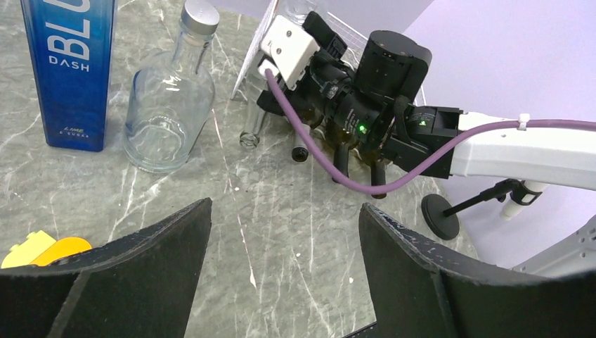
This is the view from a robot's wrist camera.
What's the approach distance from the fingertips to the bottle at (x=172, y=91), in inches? 7.5in.
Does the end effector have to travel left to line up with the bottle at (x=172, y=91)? Yes.
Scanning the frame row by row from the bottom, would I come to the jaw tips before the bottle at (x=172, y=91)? Yes.
